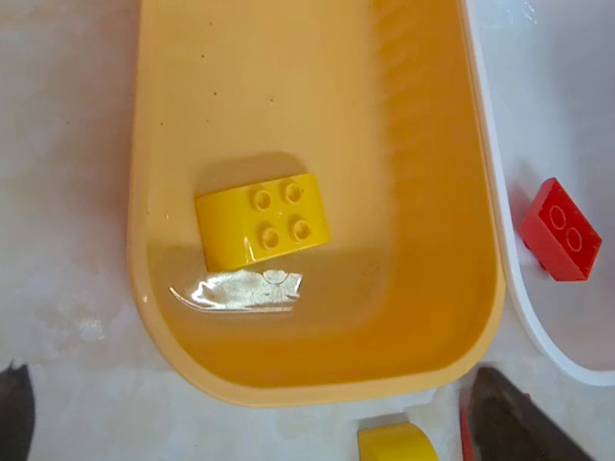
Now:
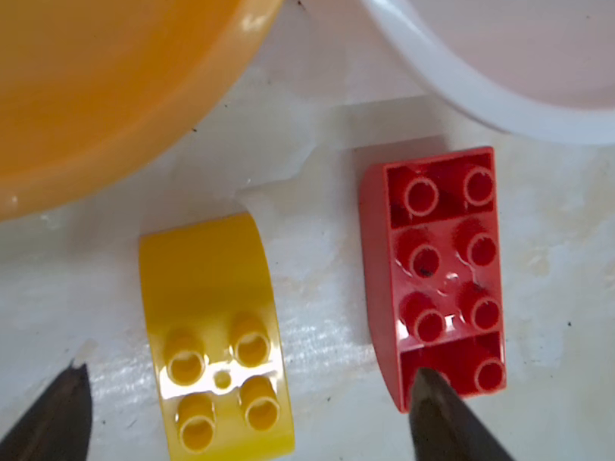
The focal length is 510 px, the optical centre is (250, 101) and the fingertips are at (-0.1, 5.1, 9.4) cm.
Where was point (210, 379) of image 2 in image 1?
out of view
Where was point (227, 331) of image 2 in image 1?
out of view
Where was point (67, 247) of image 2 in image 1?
[324, 435]
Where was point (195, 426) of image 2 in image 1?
out of view
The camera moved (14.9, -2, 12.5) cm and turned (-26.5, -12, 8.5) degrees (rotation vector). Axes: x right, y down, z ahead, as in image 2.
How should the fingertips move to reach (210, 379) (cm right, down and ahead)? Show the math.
Match in image 1: out of view, so can't triangulate
Depth by eye ≈ 12.5 cm
Right of the camera ≈ -1.0 cm
Down from the camera ≈ 6.4 cm
Offset = (right, down, depth) - fingertips = (-1.0, 6.4, 12.5) - (-0.1, 5.1, 9.4) = (-0.9, 1.3, 3.1) cm
Between the fingers? no
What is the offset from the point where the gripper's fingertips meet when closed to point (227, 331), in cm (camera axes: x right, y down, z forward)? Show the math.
Match in image 1: out of view, so can't triangulate
Depth by eye ≈ 12.5 cm
Right of the camera ≈ -0.6 cm
Down from the camera ≈ 5.3 cm
Offset = (right, down, depth) - fingertips = (-0.6, 5.3, 12.5) - (-0.1, 5.1, 9.4) = (-0.5, 0.2, 3.1) cm
Between the fingers? no
